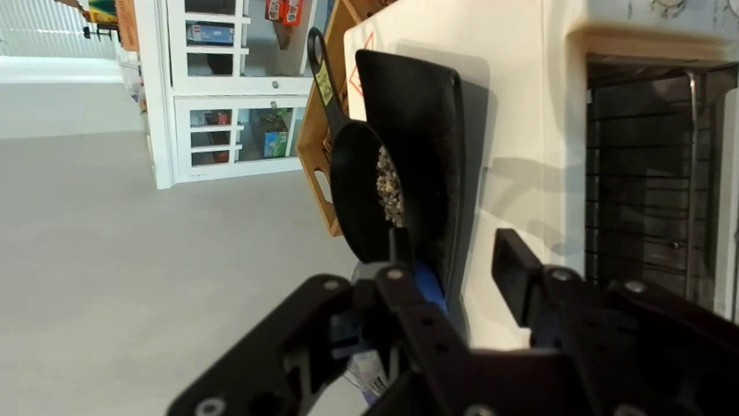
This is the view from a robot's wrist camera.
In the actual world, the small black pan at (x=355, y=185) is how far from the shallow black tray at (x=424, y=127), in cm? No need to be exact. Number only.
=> 7
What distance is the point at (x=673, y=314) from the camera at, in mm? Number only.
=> 106
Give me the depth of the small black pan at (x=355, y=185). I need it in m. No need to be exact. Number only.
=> 0.28
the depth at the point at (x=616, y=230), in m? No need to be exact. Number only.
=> 0.35
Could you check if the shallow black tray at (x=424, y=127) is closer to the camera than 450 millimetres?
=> Yep
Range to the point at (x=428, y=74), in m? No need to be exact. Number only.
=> 0.22
